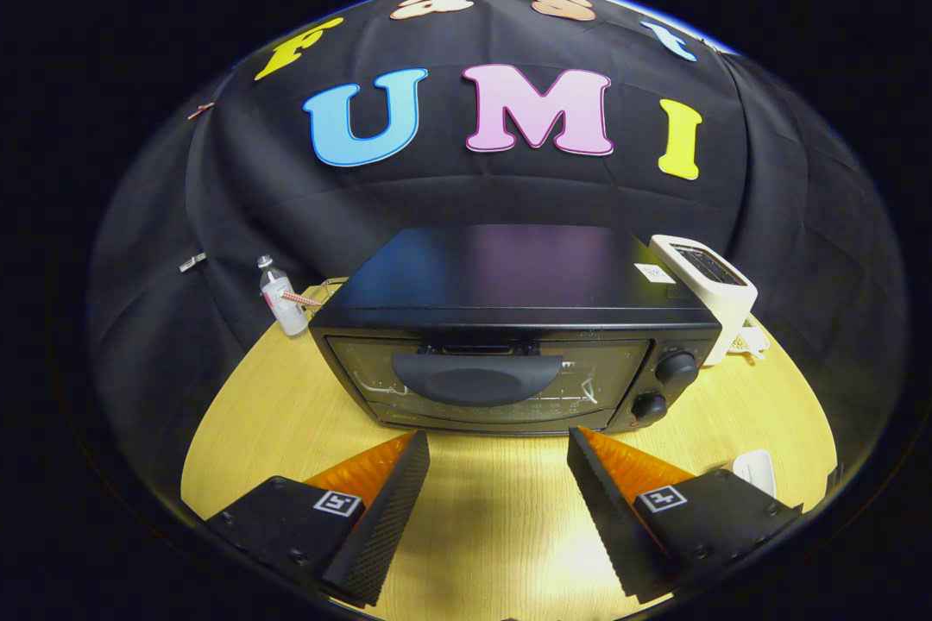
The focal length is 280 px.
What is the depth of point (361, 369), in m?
0.20
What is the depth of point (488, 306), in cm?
17.9
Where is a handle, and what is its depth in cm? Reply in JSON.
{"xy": [526, 373], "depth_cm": 16.1}
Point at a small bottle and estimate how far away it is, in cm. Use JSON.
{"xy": [289, 313], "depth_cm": 41.3}
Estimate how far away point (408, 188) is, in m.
0.61
